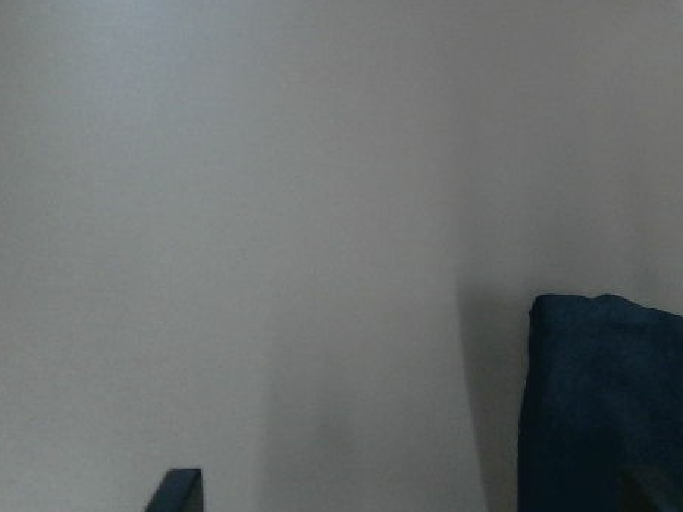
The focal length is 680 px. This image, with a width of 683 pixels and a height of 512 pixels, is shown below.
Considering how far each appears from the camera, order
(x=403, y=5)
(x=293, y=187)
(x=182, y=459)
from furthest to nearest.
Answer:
(x=403, y=5)
(x=293, y=187)
(x=182, y=459)

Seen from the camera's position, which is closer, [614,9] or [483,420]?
[483,420]

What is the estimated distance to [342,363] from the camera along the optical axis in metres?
0.256

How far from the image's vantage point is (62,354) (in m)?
0.243

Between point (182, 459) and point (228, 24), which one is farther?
point (228, 24)

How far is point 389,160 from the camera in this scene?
289 millimetres

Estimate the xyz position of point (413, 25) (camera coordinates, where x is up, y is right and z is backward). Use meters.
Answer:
(0.107, 0.033, -0.313)

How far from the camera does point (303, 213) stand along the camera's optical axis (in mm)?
276

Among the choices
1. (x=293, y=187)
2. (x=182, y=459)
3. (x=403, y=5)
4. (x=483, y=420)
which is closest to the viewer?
(x=182, y=459)

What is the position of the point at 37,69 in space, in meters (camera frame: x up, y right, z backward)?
(0.076, -0.124, -0.280)

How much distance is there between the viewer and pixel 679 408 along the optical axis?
0.267 meters

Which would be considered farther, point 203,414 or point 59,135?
point 59,135

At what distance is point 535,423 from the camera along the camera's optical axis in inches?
10.10

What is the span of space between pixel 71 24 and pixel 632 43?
0.260 metres

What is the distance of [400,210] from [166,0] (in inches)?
5.46

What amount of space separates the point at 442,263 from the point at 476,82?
0.297 feet

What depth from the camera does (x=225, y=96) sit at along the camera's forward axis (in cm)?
28.8

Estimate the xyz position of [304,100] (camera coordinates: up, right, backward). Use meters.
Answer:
(0.067, -0.016, -0.293)

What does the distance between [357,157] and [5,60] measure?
0.149 metres

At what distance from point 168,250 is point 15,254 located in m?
0.054

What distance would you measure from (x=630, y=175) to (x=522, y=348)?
101mm

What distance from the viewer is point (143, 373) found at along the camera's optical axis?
9.60 inches

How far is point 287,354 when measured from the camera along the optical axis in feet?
0.832
